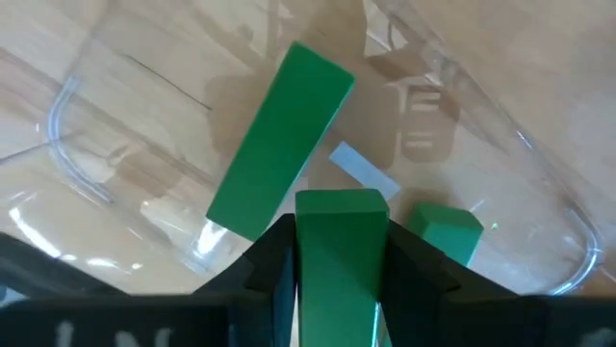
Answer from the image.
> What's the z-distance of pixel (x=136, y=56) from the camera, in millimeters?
120
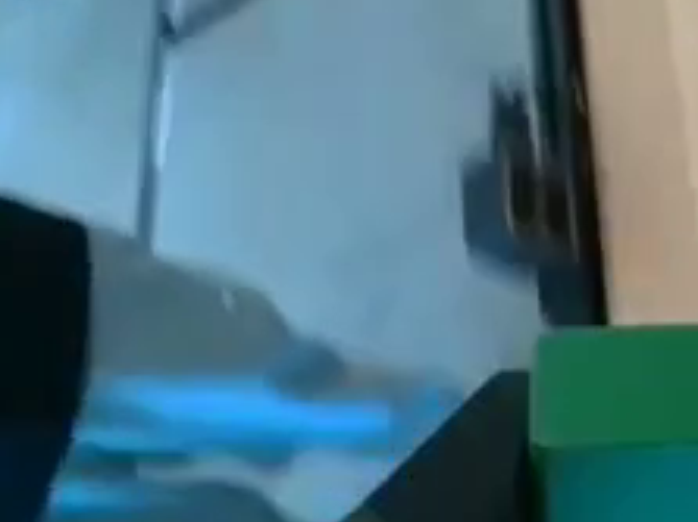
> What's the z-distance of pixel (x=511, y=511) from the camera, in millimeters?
76
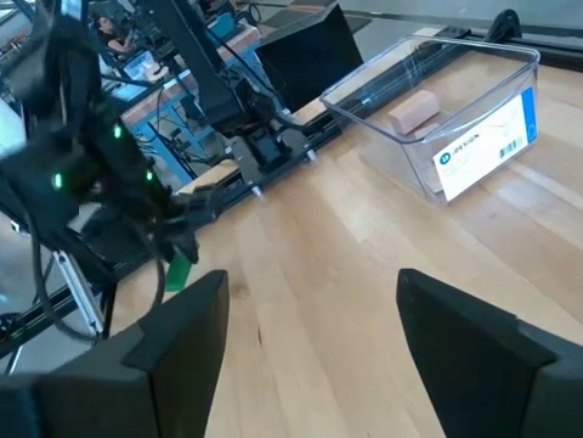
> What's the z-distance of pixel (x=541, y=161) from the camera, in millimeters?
402
